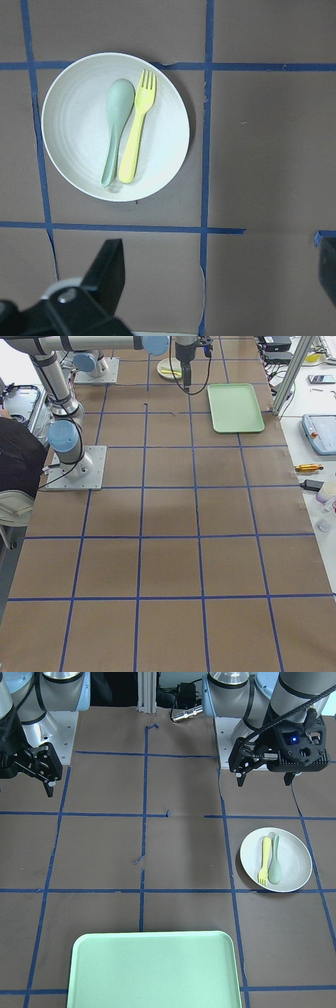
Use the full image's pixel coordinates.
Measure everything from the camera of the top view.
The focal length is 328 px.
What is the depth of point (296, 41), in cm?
42.0
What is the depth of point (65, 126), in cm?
45.8
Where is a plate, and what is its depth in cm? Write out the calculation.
Position in the image: (72, 132)
Opposite edges: (80, 59), (149, 195)
Size in the image = sqrt((149 - 80)^2 + (195 - 59)^2) = 153 px
True size: about 20.1 cm
Distance = focal length * true size / size in the image = 328 * 20.1 / 153 = 43.1 cm
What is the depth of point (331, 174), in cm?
46.5
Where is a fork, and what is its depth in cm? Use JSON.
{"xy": [136, 129], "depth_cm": 45.1}
